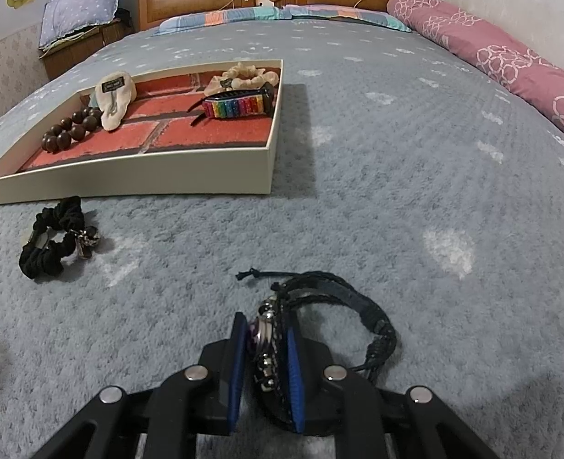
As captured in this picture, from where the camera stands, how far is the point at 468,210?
0.169m

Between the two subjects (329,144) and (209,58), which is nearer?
(329,144)

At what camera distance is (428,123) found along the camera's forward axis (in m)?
0.262

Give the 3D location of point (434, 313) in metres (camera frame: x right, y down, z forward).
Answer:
(0.075, 0.039, 0.120)

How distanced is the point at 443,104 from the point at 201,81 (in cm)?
32.8

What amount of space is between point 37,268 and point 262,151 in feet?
0.537

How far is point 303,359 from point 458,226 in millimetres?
139

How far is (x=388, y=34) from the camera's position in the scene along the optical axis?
2.864 feet

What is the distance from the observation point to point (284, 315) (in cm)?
11.5

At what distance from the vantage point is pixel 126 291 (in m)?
0.134

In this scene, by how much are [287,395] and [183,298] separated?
0.071 meters

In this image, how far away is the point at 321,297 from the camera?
0.428 feet

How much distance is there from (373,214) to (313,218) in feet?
0.124

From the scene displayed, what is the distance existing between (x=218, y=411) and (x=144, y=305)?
3.39 inches

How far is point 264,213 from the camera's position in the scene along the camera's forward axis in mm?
172

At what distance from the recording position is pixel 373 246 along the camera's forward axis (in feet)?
0.498

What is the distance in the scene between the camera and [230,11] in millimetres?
1106

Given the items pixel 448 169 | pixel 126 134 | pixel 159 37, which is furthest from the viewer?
pixel 159 37

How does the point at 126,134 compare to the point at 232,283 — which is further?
the point at 126,134

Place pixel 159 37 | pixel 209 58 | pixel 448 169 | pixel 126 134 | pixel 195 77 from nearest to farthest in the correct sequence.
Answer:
pixel 448 169, pixel 126 134, pixel 195 77, pixel 209 58, pixel 159 37

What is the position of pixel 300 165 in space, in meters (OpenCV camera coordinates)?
(0.014, -0.047, 0.206)

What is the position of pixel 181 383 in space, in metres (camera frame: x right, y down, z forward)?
(-0.028, 0.043, 0.068)

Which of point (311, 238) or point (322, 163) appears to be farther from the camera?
point (322, 163)
